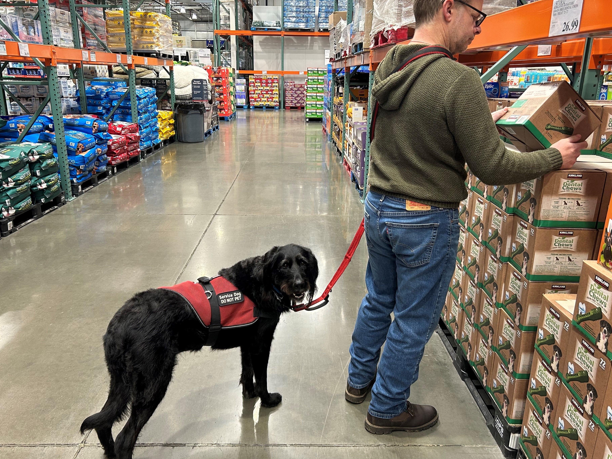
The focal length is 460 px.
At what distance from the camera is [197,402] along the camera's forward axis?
94.3 inches

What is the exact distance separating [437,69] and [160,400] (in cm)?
163

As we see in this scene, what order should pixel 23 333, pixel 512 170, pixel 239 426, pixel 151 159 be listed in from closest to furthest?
pixel 512 170 → pixel 239 426 → pixel 23 333 → pixel 151 159

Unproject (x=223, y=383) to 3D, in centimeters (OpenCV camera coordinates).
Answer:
(-46, 86, 257)

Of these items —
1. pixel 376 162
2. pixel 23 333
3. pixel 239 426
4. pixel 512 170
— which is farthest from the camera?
pixel 23 333

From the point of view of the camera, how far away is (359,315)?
2278mm

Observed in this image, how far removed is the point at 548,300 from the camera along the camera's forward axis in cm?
173

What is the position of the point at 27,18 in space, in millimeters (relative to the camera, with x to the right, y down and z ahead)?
(-3988, -3019, 6605)

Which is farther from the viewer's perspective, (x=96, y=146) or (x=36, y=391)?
(x=96, y=146)

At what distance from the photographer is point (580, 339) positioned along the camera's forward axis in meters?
1.51

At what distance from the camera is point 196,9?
29.2 meters

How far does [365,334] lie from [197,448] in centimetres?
93

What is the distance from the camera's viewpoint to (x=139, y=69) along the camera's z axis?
36.0ft

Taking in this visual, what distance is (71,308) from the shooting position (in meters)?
3.30

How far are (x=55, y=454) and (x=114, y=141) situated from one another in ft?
20.4

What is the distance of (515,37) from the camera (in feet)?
6.82

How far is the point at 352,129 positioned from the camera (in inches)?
283

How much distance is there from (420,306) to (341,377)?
0.95 m

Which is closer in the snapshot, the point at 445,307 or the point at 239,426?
the point at 239,426

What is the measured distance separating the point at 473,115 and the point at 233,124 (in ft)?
48.2

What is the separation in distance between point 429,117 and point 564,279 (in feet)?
2.89

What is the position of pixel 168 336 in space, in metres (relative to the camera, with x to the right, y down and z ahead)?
(-0.55, 0.43, 1.85)

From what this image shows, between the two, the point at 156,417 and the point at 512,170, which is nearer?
the point at 512,170
